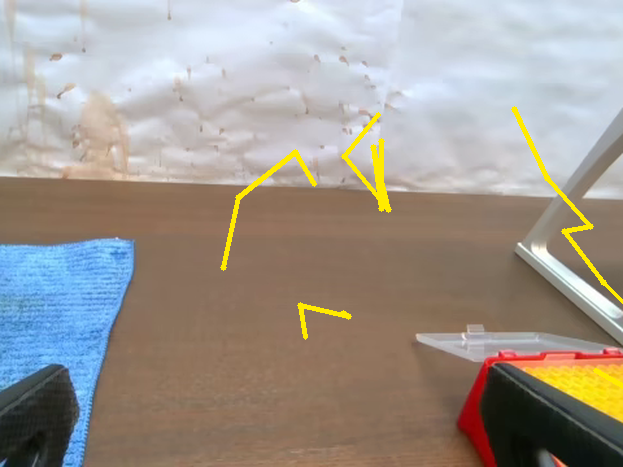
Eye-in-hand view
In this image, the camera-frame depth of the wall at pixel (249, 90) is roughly 22 inches.
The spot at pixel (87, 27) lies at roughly 19 inches from the camera.
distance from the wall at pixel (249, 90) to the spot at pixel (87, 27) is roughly 8 inches
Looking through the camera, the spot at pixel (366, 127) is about 24 inches away.
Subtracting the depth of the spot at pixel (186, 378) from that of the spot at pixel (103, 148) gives 10 inches.
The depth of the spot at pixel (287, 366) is 13 inches.
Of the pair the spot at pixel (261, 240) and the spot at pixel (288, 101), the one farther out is the spot at pixel (288, 101).
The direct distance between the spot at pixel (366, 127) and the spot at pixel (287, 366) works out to 16 inches.
